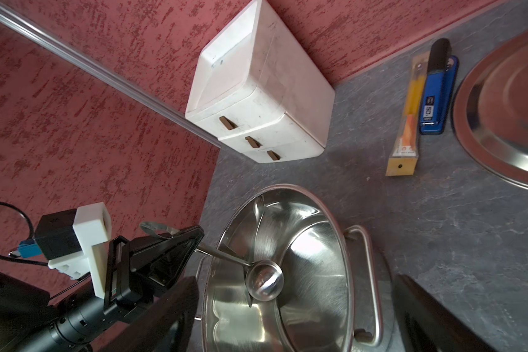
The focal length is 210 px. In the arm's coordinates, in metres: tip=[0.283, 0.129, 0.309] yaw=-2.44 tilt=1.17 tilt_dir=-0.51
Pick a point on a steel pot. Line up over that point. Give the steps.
Steel pot: at (284, 227)
Spot straight below the gripper: (431, 307)
Offset right in the picture ≈ -0.219 m
Offset up in the picture ≈ 0.135 m
Picture right, in the arm's axes = (cos(yaw), sin(yaw)) = (cos(-2.44), sin(-2.44)) = (-0.764, -0.645)
Picture up, in the arm's axes = (-sin(yaw), cos(yaw)) = (0.645, -0.764)
Move = offset right · picture right + offset up · picture up = -0.219 · (-0.764, -0.645) + 0.135 · (0.645, -0.764) = (0.254, 0.038) m
Goal = tip + move = (0.283, 0.129) + (0.254, 0.038) = (0.537, 0.167) m
Length of the move = √(0.254² + 0.038²) = 0.257 m
Lined up before the move (within 0.02 m)? 0.257 ≥ 0.02, so no
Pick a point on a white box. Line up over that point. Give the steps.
White box: at (259, 81)
Spot straight below the gripper: (431, 307)
Offset right in the picture ≈ -0.127 m
Offset up in the picture ≈ 0.317 m
Picture right, in the arm's axes = (cos(yaw), sin(yaw)) = (cos(-2.44), sin(-2.44)) = (-0.764, -0.645)
Picture up, in the arm's axes = (-sin(yaw), cos(yaw)) = (0.645, -0.764)
Move = offset right · picture right + offset up · picture up = -0.127 · (-0.764, -0.645) + 0.317 · (0.645, -0.764) = (0.301, -0.160) m
Goal = tip + move = (0.283, 0.129) + (0.301, -0.160) = (0.584, -0.031) m
Length of the move = √(0.301² + (-0.160)²) = 0.341 m
Lined up before the move (within 0.02 m)? 0.341 ≥ 0.02, so no
